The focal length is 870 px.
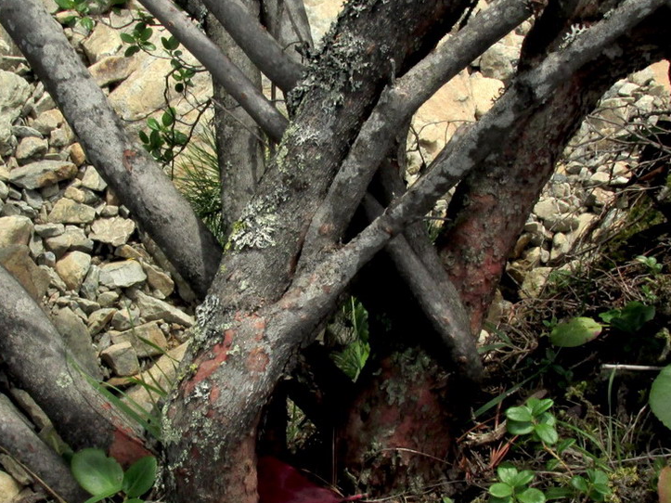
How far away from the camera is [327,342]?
8.48ft

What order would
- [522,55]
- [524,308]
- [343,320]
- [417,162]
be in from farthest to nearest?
[417,162]
[343,320]
[524,308]
[522,55]

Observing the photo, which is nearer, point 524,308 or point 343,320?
point 524,308

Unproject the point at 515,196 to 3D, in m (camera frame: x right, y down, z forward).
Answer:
(0.43, -0.13, 2.12)

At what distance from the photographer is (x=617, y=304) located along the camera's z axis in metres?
2.32

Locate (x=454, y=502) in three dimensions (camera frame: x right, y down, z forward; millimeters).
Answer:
(267, 566, 1942)

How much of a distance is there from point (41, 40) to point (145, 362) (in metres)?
1.15

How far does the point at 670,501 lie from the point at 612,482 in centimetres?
14

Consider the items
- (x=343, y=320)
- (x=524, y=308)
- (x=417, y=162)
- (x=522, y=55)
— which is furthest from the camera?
(x=417, y=162)

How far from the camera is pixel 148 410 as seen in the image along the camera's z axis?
2.56 meters

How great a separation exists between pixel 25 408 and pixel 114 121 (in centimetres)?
94

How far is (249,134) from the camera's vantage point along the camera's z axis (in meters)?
2.43

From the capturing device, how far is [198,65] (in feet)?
12.0

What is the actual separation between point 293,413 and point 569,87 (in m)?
1.16

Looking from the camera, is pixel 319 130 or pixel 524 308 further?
pixel 524 308

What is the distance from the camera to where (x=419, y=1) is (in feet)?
6.08

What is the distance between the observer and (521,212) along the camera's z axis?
7.02 ft

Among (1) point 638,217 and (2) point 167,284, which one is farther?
(2) point 167,284

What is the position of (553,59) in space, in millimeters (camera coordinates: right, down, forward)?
(410, -359, 1680)

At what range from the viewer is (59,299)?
9.67 ft

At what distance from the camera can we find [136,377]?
2714mm

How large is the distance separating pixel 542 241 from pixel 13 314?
81.8 inches

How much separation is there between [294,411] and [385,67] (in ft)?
3.57
